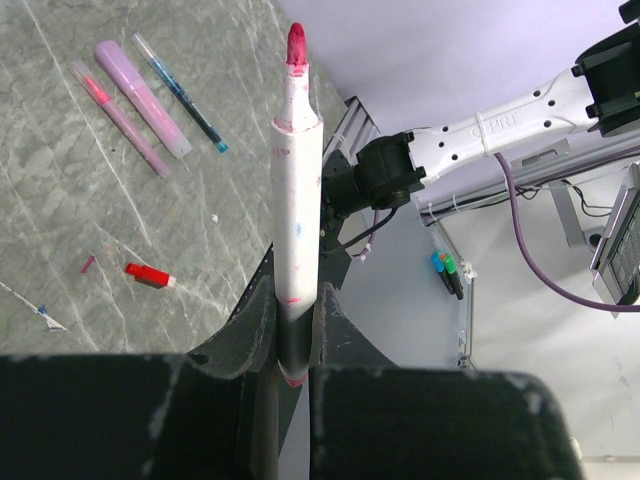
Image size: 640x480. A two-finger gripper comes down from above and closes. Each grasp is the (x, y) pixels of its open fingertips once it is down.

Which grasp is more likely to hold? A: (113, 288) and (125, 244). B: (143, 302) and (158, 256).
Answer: B

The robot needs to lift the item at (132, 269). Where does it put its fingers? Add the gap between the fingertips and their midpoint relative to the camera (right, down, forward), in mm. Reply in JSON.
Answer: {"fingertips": [[139, 294], [151, 258]], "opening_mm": 34, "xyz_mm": [-146, 28, 328]}

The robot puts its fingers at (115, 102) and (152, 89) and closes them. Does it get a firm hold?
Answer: Yes

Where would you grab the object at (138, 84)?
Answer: [[101, 96], [141, 67]]

